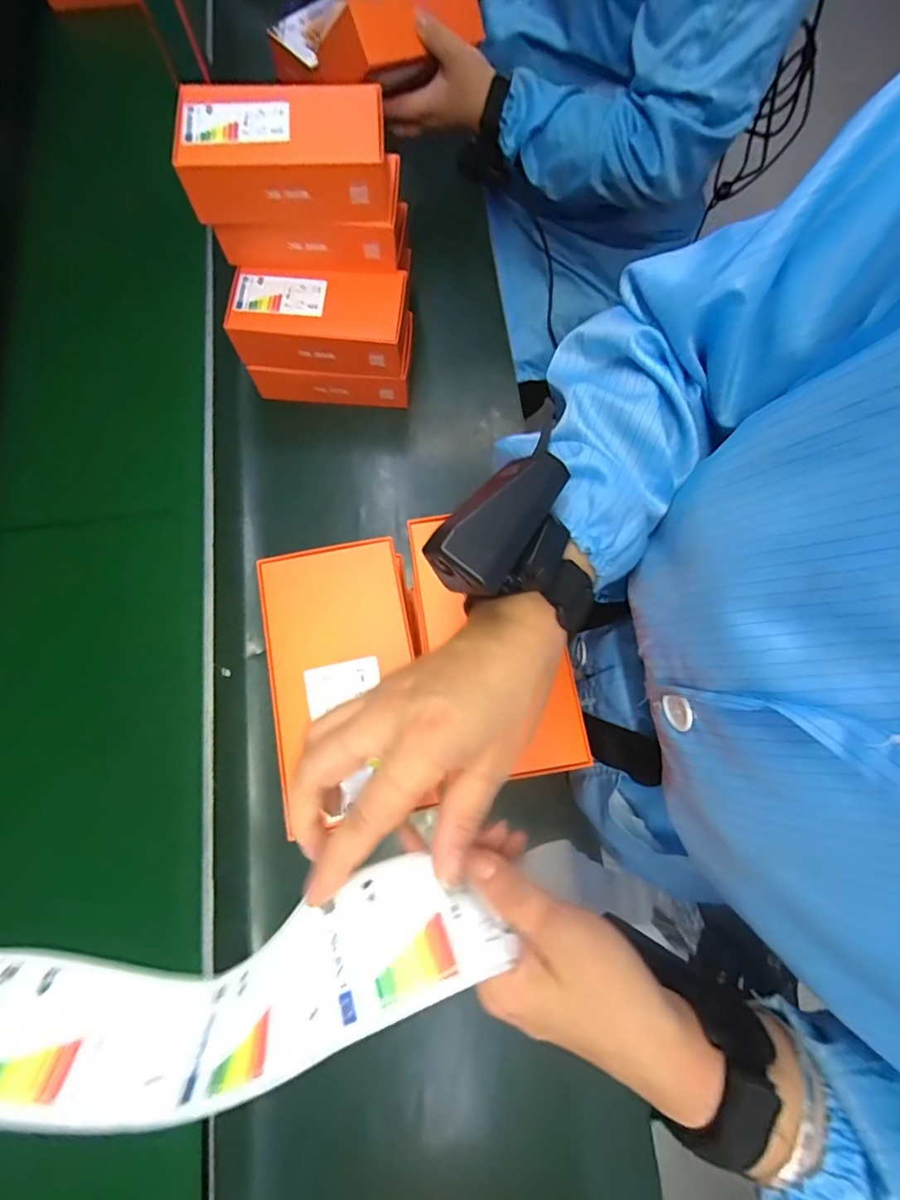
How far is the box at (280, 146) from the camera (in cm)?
49.0
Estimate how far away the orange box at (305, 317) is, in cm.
57.8
